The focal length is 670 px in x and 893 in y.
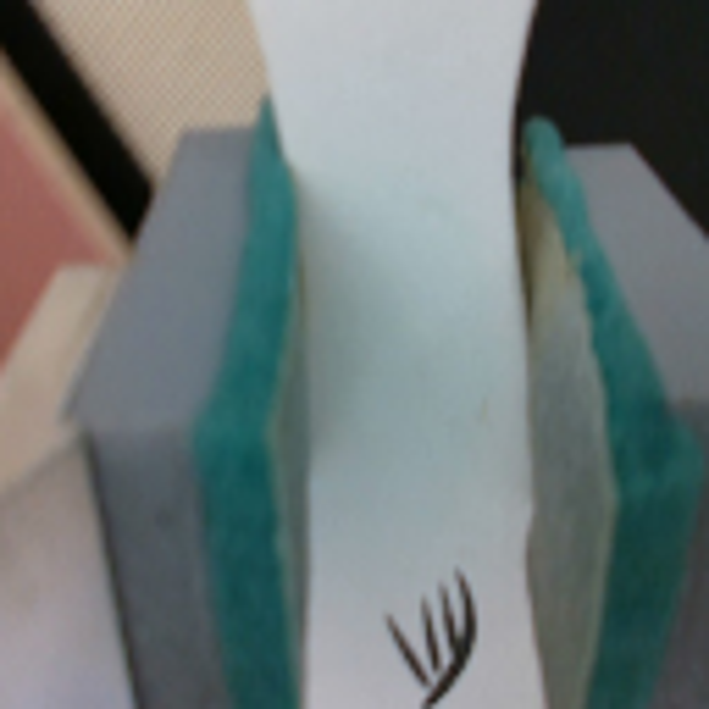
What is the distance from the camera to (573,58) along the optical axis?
8.30 inches

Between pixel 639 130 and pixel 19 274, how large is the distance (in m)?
0.20

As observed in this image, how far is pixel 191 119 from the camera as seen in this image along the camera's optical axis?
21.9cm

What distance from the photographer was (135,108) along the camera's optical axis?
0.22 m

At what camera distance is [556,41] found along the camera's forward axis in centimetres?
21.0

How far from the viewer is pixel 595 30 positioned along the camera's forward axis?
0.21 m

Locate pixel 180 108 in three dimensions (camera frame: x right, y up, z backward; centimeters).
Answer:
(-5.6, 6.1, -21.8)

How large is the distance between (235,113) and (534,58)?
0.10m

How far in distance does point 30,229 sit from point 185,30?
0.07 meters

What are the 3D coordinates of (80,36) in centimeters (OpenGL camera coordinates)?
(-8.5, 7.6, -21.2)

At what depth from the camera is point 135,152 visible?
0.726ft

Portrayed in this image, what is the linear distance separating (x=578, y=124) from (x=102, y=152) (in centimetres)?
15.4

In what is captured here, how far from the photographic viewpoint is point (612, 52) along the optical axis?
0.689ft

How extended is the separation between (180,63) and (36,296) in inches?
2.77

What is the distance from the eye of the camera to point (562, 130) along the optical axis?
21.7 cm

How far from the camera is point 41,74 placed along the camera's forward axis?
0.705 ft

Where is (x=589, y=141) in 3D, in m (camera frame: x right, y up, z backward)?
(0.076, 0.053, -0.218)

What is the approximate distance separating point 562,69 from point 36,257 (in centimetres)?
16.8
